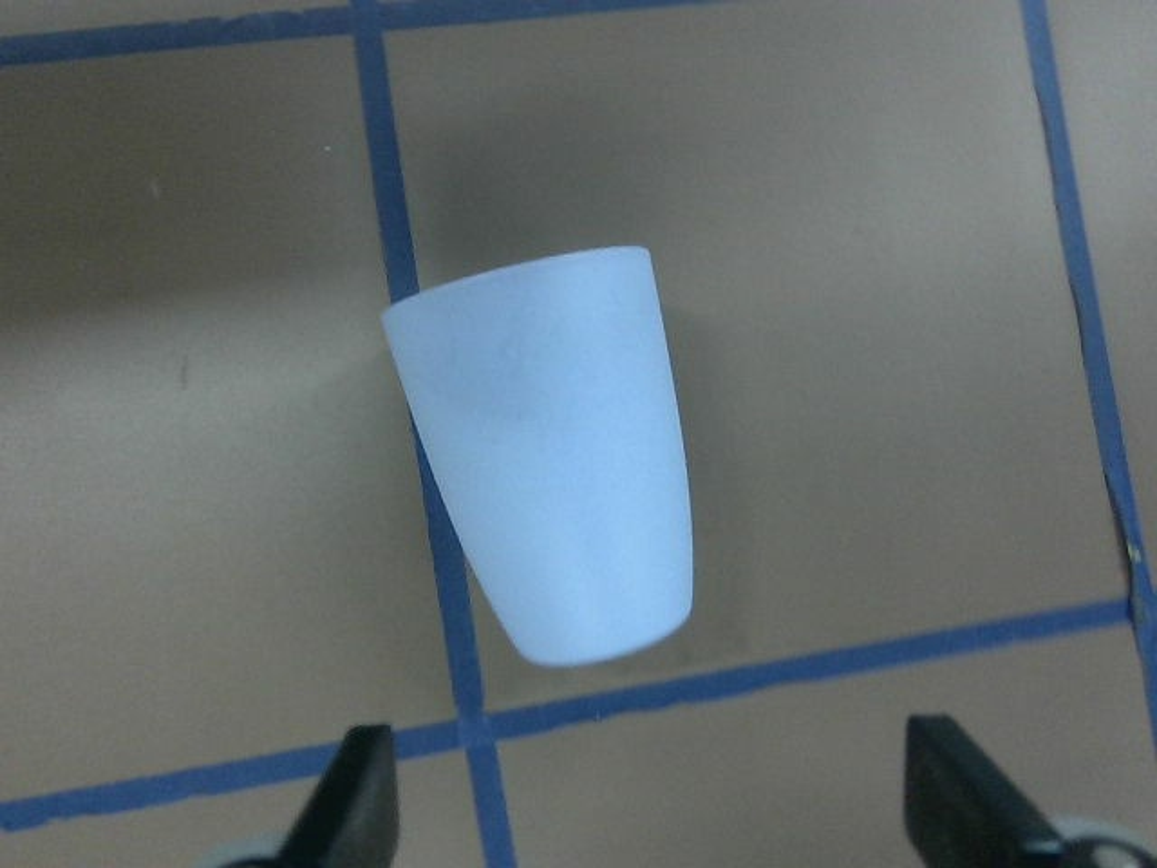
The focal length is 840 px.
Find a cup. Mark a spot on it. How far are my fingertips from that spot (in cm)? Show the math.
Where the fingertips would meet: at (644, 739), depth ≈ 16.0 cm
Cup: at (532, 362), depth ≈ 21.2 cm
Forward = object depth - fingertip depth = 21.2 - 16.0 = 5.2 cm
Right of the fingertips ≈ -2.4 cm
Down from the fingertips ≈ -7.7 cm
Distance = sqrt(forward^2 + right^2 + down^2) = sqrt(5.2^2 + (-2.4)^2 + (-7.7)^2) = 9.6 cm
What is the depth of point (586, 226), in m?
0.288
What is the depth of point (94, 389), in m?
0.270
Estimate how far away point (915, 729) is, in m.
0.141
